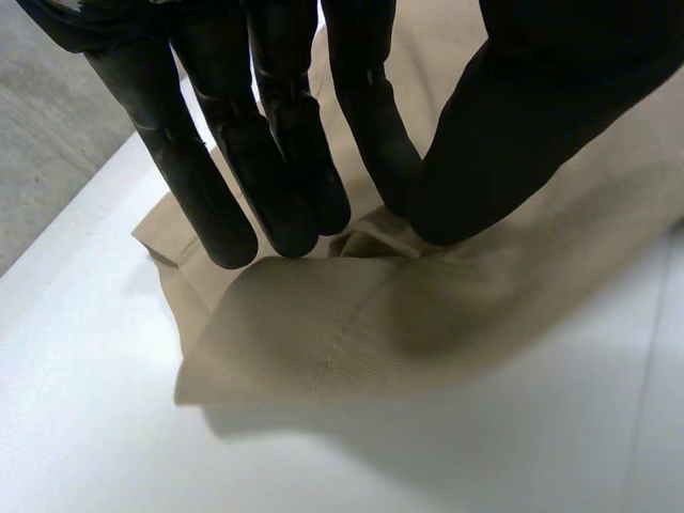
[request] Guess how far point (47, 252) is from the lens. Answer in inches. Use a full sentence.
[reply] The camera is separated from point (47, 252) by 15.1 in.
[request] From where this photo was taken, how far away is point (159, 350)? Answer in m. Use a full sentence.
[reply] Point (159, 350) lies at roughly 0.180 m from the camera.
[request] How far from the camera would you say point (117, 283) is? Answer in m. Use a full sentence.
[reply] From the lens, point (117, 283) is about 0.247 m away.
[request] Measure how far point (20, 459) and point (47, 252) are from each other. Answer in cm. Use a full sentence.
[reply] The distance separating point (20, 459) and point (47, 252) is roughly 25.5 cm.
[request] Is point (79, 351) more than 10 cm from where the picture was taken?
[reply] Yes.
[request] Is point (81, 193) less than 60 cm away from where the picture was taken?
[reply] Yes.
